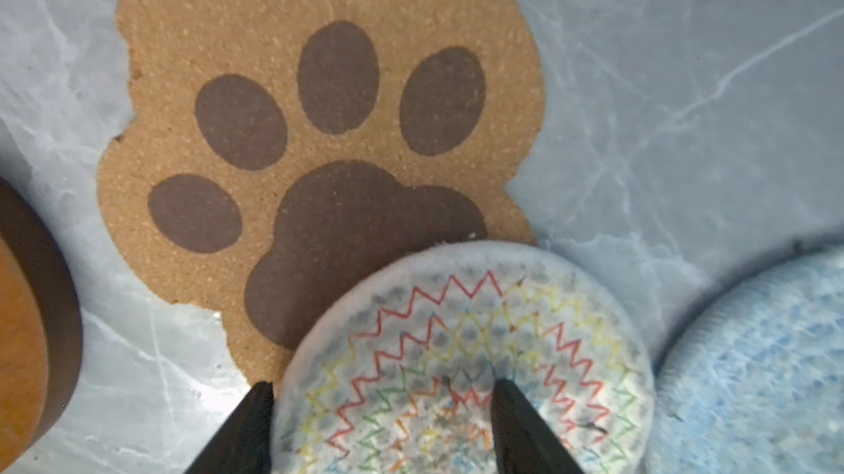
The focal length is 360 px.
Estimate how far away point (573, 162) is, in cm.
9.5
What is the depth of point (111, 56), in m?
0.09
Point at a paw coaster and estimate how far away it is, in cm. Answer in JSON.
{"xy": [336, 89], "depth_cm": 8.9}
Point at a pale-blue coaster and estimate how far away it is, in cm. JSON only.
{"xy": [783, 440], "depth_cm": 10.4}
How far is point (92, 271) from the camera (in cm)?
10.6
